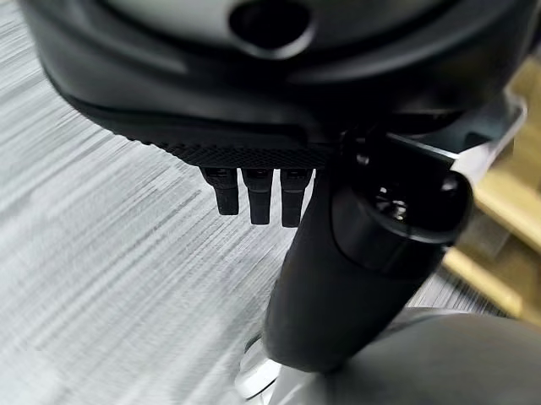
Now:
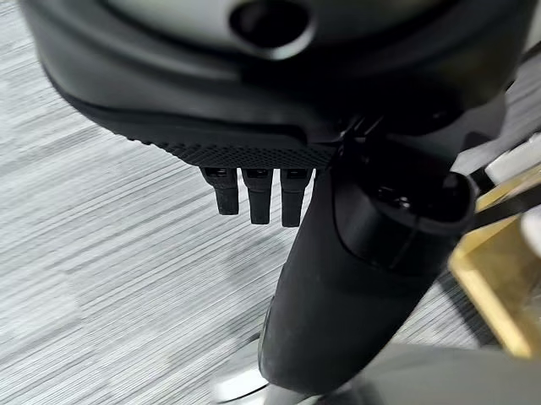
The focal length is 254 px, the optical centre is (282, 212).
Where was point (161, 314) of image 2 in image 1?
[146, 355]
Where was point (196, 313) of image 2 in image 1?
[181, 341]
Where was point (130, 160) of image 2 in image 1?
[70, 219]
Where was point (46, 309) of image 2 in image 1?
[29, 390]
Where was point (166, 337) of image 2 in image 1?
[159, 374]
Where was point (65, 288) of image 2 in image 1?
[41, 363]
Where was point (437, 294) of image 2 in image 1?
hidden
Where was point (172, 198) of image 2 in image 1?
[124, 242]
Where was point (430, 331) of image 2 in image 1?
hidden
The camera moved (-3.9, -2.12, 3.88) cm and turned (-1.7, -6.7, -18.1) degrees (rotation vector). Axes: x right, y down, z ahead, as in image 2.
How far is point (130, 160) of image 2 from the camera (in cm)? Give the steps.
Same point in image 1: (70, 219)
Lens distortion: small
Without the rotation = (70, 219) rotated by (1.7, 6.7, 18.1) degrees = (124, 155)
Shift in x = 124 − 130 = -6 px, too small to triangulate
Estimated depth ≈ 57.8 cm
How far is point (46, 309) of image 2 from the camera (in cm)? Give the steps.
Same point in image 1: (29, 390)
Lens distortion: too large to triangulate
Estimated depth ≈ 48.4 cm
